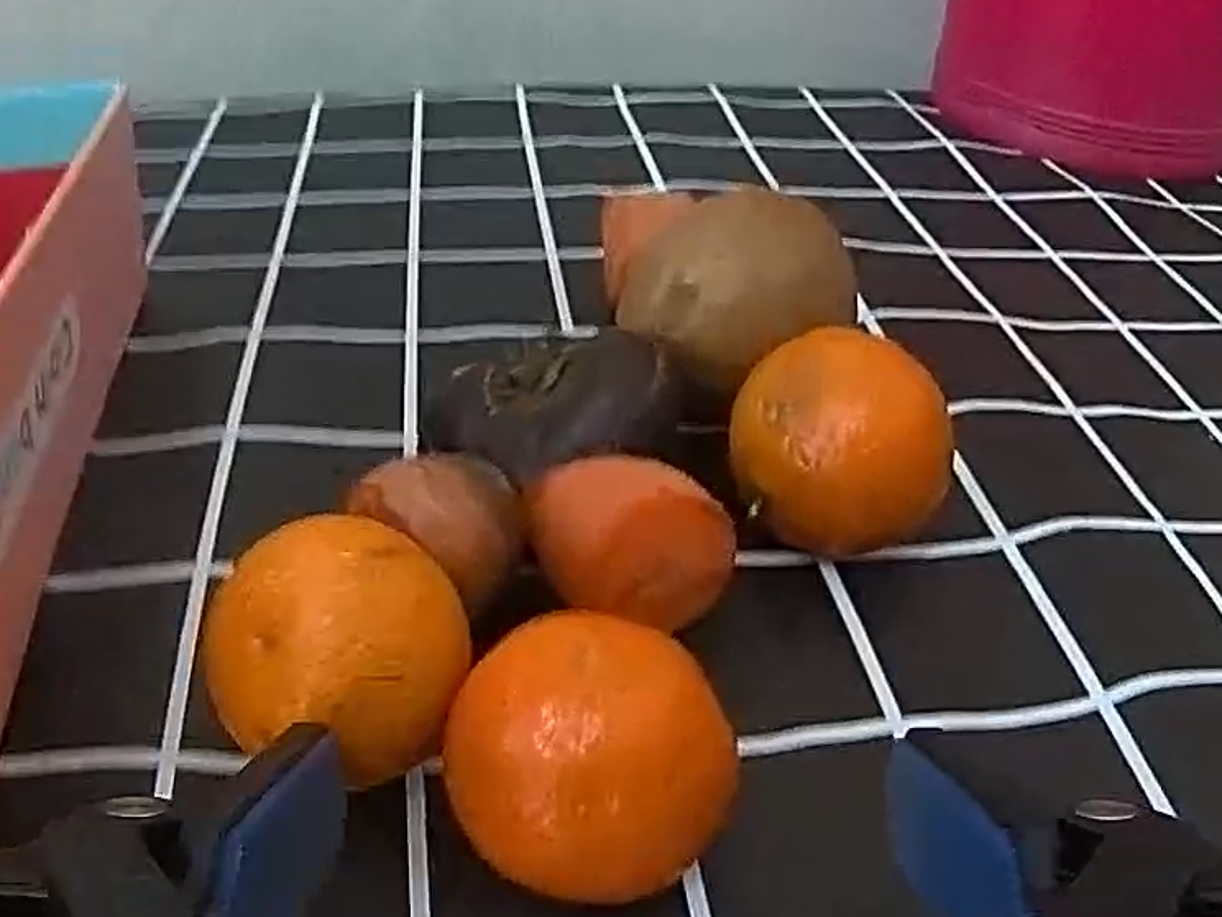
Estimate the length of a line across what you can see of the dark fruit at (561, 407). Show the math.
Actual span: about 4.9 cm
Edge pixels: (427, 436), (679, 383)
Span in the image = sqrt((679 - 427)^2 + (436 - 383)^2) = 258 px
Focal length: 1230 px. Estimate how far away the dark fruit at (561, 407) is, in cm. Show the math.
Depth = focal length * actual span / span in the image = 1230 * 4.9 / 258 = 23.4 cm
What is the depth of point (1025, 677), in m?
0.208
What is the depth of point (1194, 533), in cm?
24.5
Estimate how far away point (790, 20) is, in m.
0.511
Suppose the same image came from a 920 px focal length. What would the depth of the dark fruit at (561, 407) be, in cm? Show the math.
Depth = focal length * actual span / span in the image = 920 * 4.9 / 258 = 17.5 cm
